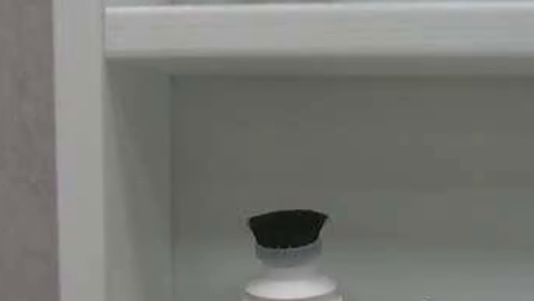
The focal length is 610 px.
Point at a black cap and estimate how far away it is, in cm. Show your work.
Location: (285, 228)
Endpoints: (251, 229), (321, 229)
Size in pixels = 321 − 251 = 70 px
Actual size ≈ 2.7 cm
Distance = focal length × actual size ÷ size in pixels = 610 × 2.7 ÷ 70 = 23.5 cm
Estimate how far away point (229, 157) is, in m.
0.29
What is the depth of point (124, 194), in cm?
22.9
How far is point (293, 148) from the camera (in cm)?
28.9
